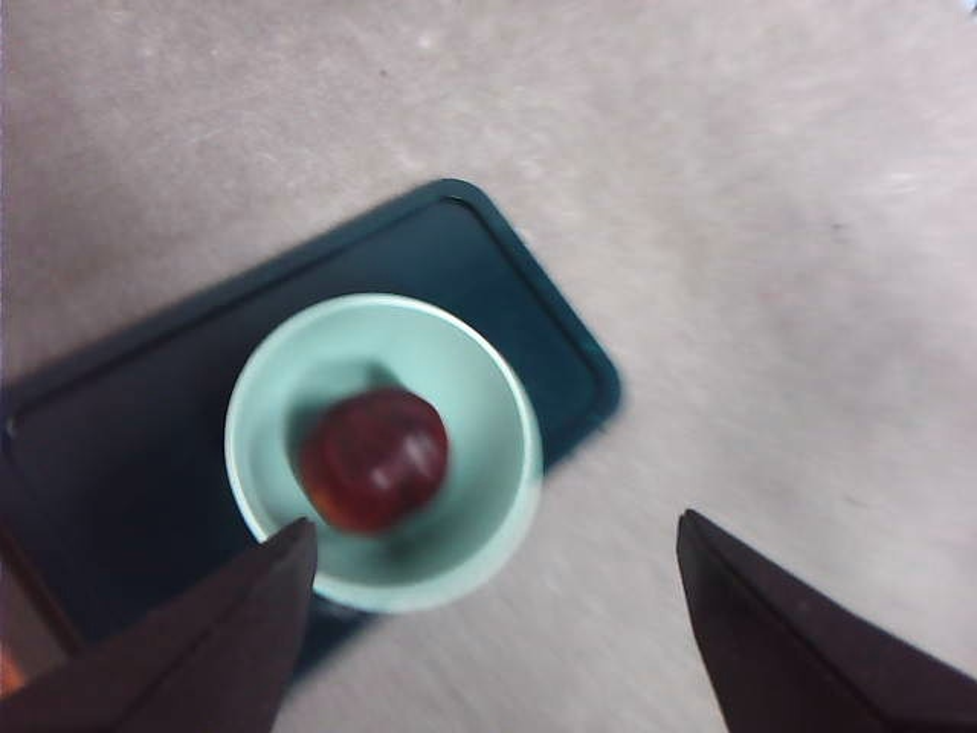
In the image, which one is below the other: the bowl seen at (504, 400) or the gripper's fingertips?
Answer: the gripper's fingertips
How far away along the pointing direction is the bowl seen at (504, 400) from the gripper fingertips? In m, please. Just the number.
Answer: 0.175
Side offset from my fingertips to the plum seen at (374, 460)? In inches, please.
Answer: 2.1 left
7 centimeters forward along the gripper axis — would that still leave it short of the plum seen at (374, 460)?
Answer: yes
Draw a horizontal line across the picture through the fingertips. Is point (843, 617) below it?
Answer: yes
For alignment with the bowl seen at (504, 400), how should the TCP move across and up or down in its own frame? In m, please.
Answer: 0.001 right; 0.050 down
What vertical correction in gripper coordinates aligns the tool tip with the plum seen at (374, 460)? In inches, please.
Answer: 2.6 down
